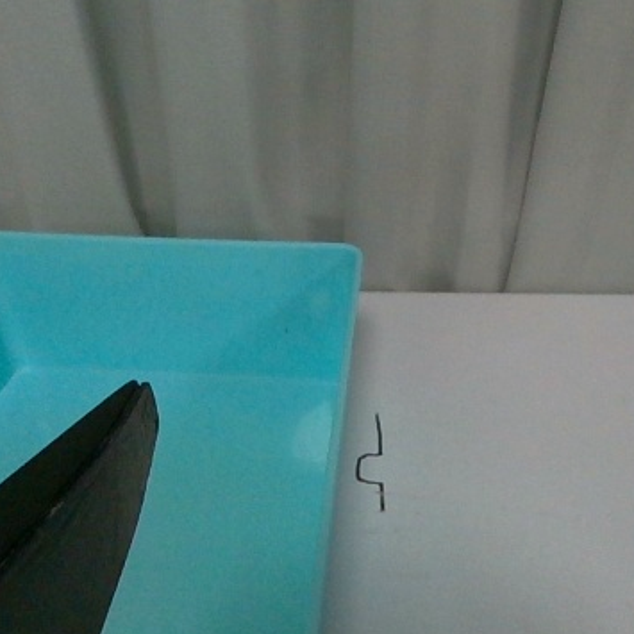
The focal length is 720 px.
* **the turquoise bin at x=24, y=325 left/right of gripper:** left
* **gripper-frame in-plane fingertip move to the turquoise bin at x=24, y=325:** 232 millimetres to the left, 212 millimetres down
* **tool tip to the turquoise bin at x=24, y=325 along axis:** 295 millimetres
